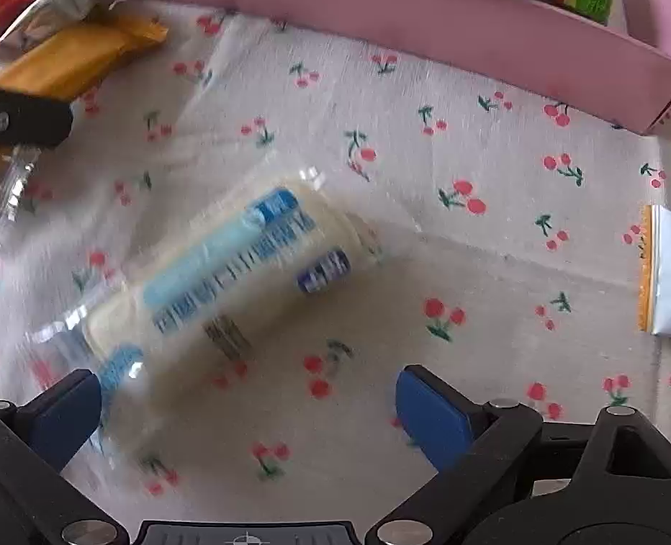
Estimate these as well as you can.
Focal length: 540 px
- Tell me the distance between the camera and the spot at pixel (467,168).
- 19 cm, roughly.
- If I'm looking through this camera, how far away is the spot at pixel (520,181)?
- It's 19 cm away.
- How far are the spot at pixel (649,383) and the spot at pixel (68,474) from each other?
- roughly 19 cm
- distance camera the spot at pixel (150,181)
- I'd say 18 cm.
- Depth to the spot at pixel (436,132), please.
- The camera is 19 cm from the spot at pixel (436,132).
